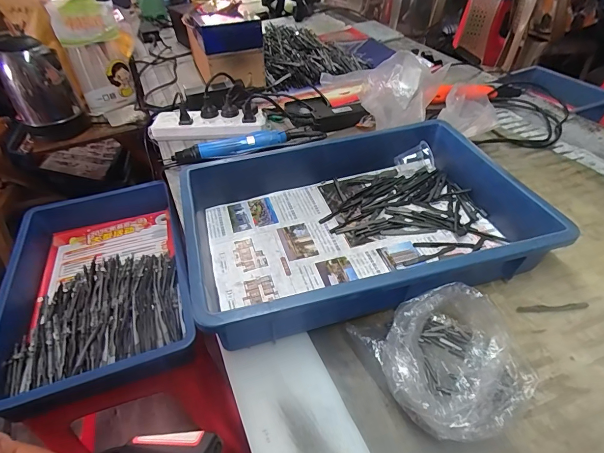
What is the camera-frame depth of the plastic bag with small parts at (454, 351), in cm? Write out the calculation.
Edge pixels: (404, 301), (496, 434)
True size parallel to the image plane ≈ 15.8 cm
Size in pixels = √((496 − 404)² + (434 − 301)²) = 162 px
Focal length ≈ 360 px
Distance from the camera = focal length × true size ÷ size in pixels = 360 × 15.8 ÷ 162 = 35.1 cm
